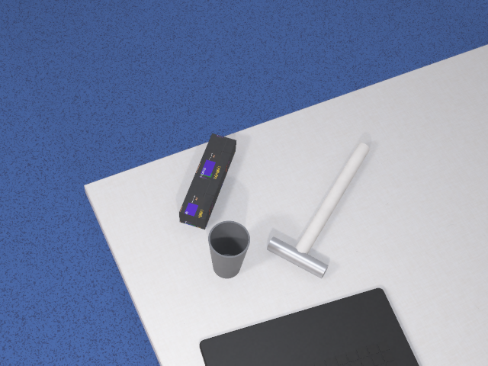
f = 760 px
the box near [207, 181] distance to camera = 1.4 m.
line length the cup near [228, 245] to the hammer near [319, 220] = 0.2 m.
distance from the box near [207, 181] to point [146, 341] = 1.0 m.
camera-to-point [330, 207] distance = 1.4 m.
depth to point [388, 344] = 1.3 m.
camera range to the hammer near [319, 220] = 1.4 m.
